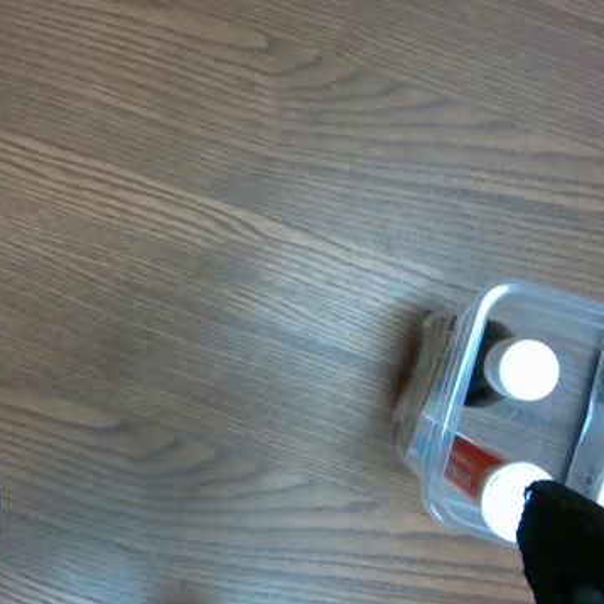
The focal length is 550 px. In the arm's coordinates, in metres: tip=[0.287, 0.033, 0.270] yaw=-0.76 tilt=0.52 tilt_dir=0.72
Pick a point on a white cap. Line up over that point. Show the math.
White cap: at (500, 496)
Where the gripper would land: (233, 378)
Error right in the picture: about 0.114 m
Error up in the picture: about -0.040 m
Picture right, in the arm's axes = (cos(yaw), sin(yaw)) = (cos(-0.76), sin(-0.76)) = (0.725, -0.689)
Picture up, in the arm's axes = (-sin(yaw), cos(yaw)) = (0.689, 0.725)
Move = error right * picture right + error up * picture up = 0.114 * (0.725, -0.689) + (-0.040) * (0.689, 0.725) = (0.055, -0.108) m
Goal = tip + move = (0.287, 0.033) + (0.055, -0.108) = (0.342, -0.075) m
Length of the move = sqrt(0.055^2 + (-0.108)^2) = 0.121 m
Lined up before the move (within 0.02 m)? 0.121 >= 0.02, so no
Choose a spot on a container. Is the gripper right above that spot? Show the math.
Container: at (560, 431)
Where the gripper would land: (233, 378)
Error right in the picture: about 0.227 m
Error up in the picture: about -0.035 m
Picture right, in the arm's axes = (cos(yaw), sin(yaw)) = (cos(-0.76), sin(-0.76)) = (0.725, -0.689)
Picture up, in the arm's axes = (-sin(yaw), cos(yaw)) = (0.689, 0.725)
Move = error right * picture right + error up * picture up = 0.227 * (0.725, -0.689) + (-0.035) * (0.689, 0.725) = (0.140, -0.182) m
Goal = tip + move = (0.287, 0.033) + (0.140, -0.182) = (0.427, -0.149) m
Length of the move = sqrt(0.140^2 + (-0.182)^2) = 0.230 m
Lined up (within 0.02 m)? 0.230 >= 0.02, so no
